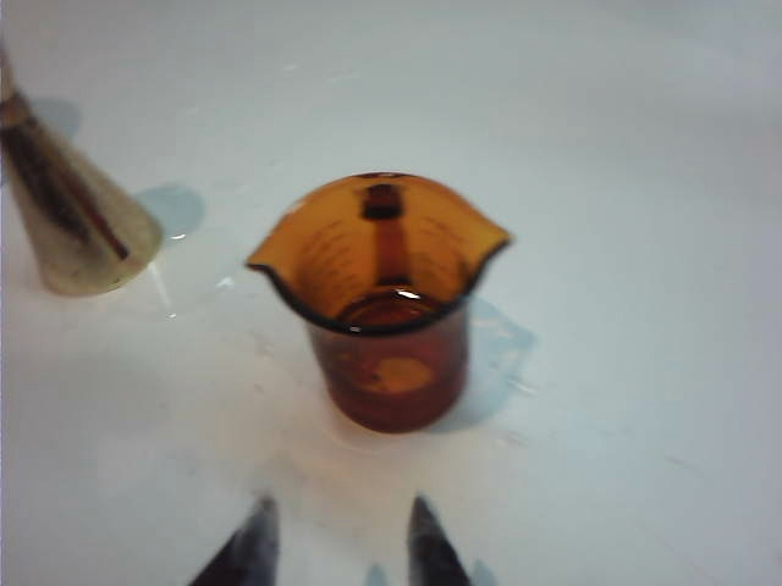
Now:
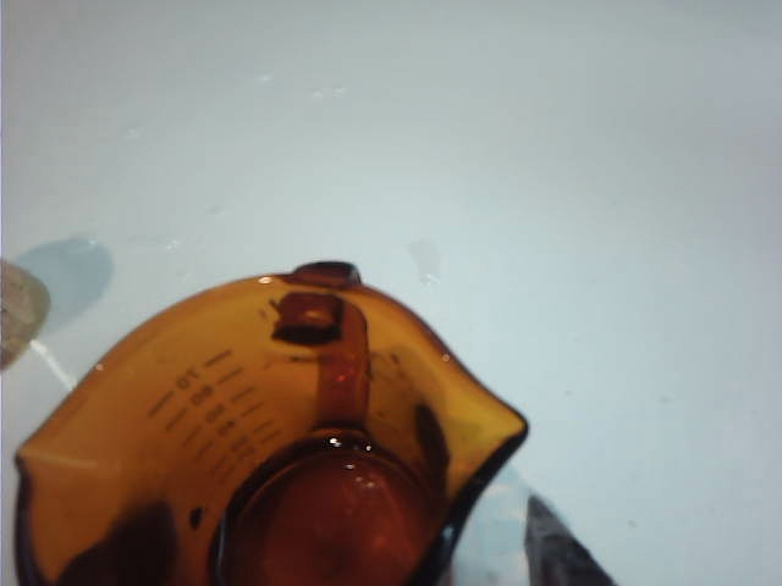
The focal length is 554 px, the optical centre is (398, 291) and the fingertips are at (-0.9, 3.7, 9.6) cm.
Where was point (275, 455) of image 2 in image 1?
[356, 301]
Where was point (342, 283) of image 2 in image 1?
[399, 179]
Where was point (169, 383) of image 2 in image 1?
[312, 235]
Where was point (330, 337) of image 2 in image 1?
[392, 214]
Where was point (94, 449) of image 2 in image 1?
[284, 263]
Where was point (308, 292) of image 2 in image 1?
[379, 184]
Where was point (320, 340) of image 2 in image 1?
[386, 215]
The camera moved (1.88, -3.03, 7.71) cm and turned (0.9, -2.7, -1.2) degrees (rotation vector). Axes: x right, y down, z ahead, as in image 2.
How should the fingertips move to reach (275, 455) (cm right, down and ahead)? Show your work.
In image 1: (356, 301)
Lens distortion: small
Without the rotation = (356, 301) rotated by (-0.9, 2.7, 1.2) degrees = (382, 309)
Shift in y = 309 - 455 = -146 px
Pixels from centre = 309 - 291 = 18 px
Depth = (focal length · move down - pixels from centre · move ahead) / shift = (554 · (-3.03) - 18 · 7.71) / (-146) = (-1678.62 - 138.78) / (-146) = -1817.4 / (-146) = 12.4 cm
Right of the camera = (x - centre x) · depth / focal length = (275 - 398) · 12.4 / 554 = -2.8 cm
Down from the camera = (y - centre y) · depth / focal length = (455 - 291) · 12.4 / 554 = 3.7 cm
From the fingertips = (right, down, depth) - fingertips = (-2.8, 3.7, 12.4) - (-0.9, 3.7, 9.6) = (-1.9, 0.0, 2.8) cm
Is that point where the fingertips would close? no
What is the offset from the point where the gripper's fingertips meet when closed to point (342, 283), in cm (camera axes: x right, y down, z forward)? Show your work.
In image 1: (399, 179)
Lens distortion: small
Without the rotation = (399, 179) rotated by (-0.9, 2.7, 1.2) degrees = (427, 188)
Shift in y = 188 - 283 = -95 px
Pixels from centre = 188 - 291 = -103 px
Depth = (focal length · move down - pixels from centre · move ahead) / shift = (554 · (-3.03) - (-103) · 7.71) / (-95) = (-1678.62 - (-794.13)) / (-95) = -884.49 / (-95) = 9.3 cm
Right of the camera = (x - centre x) · depth / focal length = (342 - 398) · 9.3 / 554 = -0.9 cm
Down from the camera = (y - centre y) · depth / focal length = (283 - 291) · 9.3 / 554 = -0.1 cm
From the fingertips = (right, down, depth) - fingertips = (-0.9, -0.1, 9.3) - (-0.9, 3.7, 9.6) = (0.0, -3.8, -0.3) cm
Is that point where the fingertips would close? no
